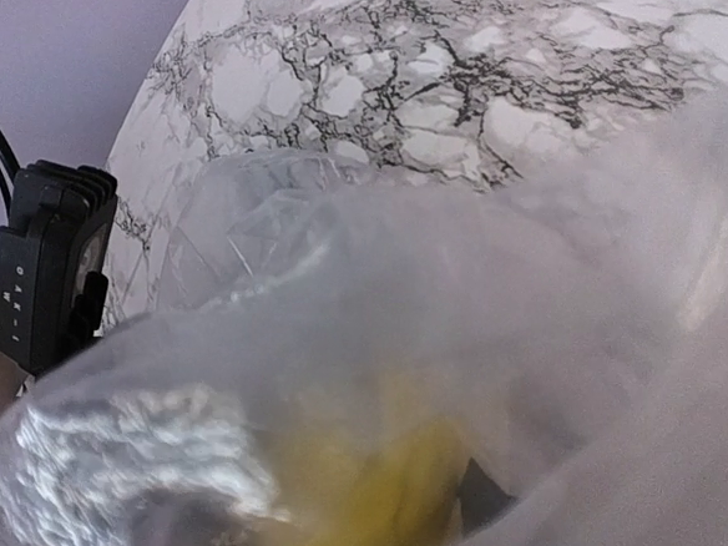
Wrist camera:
Pixel (589, 96): more than 10 in from the lens or not?
Answer:
No
Is it pixel (286, 146) or pixel (448, 281) that's farther from the camera?
Answer:
Probably pixel (286, 146).
Where along the depth axis is pixel (354, 49), counting from the camera? (in inches)
Answer:
About 7.2 in from the camera.
Please estimate how far pixel (428, 50) lies from pixel (551, 50). (in inches)
Answer:
Straight line: 2.0 in.
How far off is pixel (551, 50) from whoever took this picture? (in inches)
Answer:
It's 5.0 in away.
Give the depth of pixel (428, 50) relative to the camera. (in inches)
Answer:
I'd say 6.2 in.
Determine whether pixel (384, 274) is located at a distance greater than 10 in from the camera.
Answer:
No
Any idea how far pixel (589, 96) is from pixel (384, 274)? (in inches)
Answer:
3.7 in
